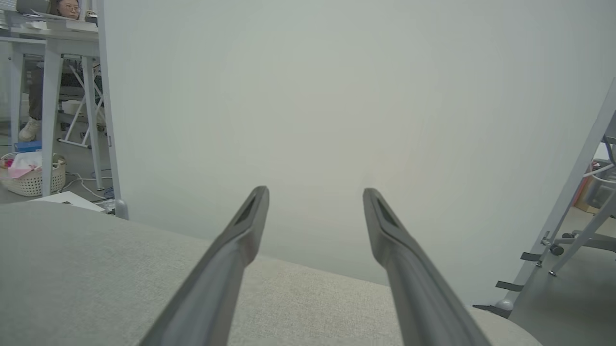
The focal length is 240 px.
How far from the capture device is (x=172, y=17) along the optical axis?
1.880 feet

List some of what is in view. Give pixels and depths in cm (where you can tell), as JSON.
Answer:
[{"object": "pale wall panel", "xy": [336, 95], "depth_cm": 53.6}, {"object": "person", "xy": [62, 7]}]

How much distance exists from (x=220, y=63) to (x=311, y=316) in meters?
0.575

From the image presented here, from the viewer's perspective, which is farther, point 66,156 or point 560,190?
point 66,156

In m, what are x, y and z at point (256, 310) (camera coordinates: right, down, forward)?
(-0.068, 0.189, 0.321)

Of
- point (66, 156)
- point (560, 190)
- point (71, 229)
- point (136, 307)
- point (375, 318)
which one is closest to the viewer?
point (136, 307)

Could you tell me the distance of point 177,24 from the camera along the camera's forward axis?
57.6cm

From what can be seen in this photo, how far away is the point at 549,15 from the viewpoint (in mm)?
408

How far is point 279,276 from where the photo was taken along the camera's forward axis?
1.323 feet

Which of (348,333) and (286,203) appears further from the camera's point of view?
(286,203)

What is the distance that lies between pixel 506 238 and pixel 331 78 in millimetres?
553

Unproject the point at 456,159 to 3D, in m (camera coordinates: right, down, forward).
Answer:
(0.333, -0.028, 0.518)

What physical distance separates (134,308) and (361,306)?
312 mm

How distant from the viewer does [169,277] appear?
1.154 ft

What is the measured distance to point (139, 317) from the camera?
28.1 centimetres

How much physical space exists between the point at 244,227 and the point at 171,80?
0.683 metres

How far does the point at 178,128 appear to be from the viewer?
656 mm

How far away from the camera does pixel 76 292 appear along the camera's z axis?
0.297 m
